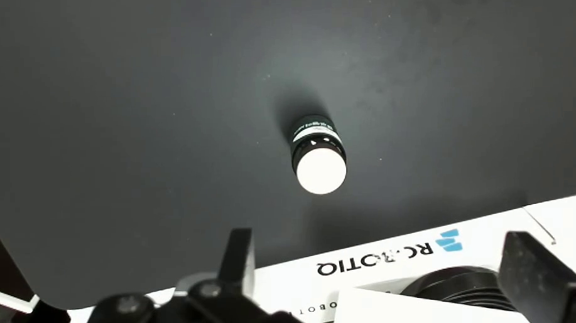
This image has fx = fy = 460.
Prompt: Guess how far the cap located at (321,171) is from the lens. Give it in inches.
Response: 19.8 inches

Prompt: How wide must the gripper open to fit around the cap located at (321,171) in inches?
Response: 2.2 inches

